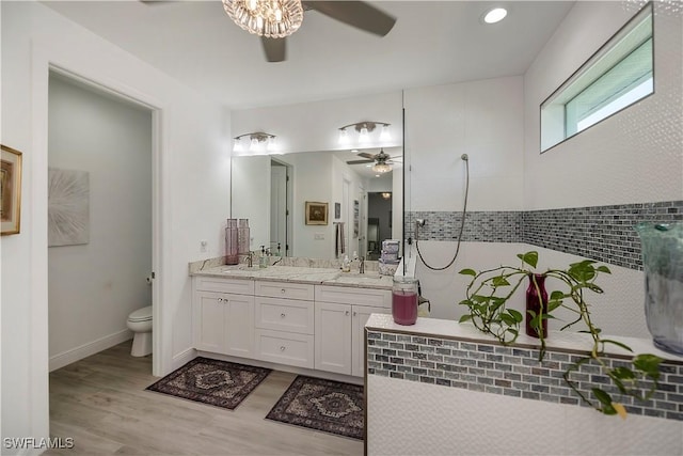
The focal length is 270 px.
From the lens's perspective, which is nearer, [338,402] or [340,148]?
[338,402]

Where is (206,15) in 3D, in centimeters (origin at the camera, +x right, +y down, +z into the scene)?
(-83, -130, 167)

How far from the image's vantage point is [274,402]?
6.80ft

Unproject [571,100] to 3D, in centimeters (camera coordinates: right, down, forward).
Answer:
(159, -88, 189)

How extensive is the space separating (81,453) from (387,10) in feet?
10.5

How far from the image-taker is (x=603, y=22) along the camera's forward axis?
1.37 metres

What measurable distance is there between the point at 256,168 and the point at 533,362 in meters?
3.06

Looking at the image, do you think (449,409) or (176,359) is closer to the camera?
(449,409)

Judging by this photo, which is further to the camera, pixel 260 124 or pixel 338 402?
pixel 260 124

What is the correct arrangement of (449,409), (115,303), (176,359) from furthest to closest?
(115,303) > (176,359) > (449,409)

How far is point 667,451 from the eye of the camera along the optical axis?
2.48 feet

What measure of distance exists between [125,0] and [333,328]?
8.40ft

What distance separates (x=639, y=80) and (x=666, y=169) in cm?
51

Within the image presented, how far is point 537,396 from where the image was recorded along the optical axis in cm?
84

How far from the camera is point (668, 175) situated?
1001 millimetres

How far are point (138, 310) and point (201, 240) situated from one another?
126 centimetres

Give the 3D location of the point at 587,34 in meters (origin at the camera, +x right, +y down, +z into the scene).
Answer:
(1.36, -1.06, 1.50)

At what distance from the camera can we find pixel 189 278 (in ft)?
8.79

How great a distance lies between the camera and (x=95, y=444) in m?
1.66

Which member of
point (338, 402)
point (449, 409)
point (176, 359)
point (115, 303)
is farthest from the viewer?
point (115, 303)

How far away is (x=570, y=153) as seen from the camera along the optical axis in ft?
5.56

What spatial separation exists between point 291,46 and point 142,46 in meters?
1.11

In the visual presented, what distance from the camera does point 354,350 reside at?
223cm
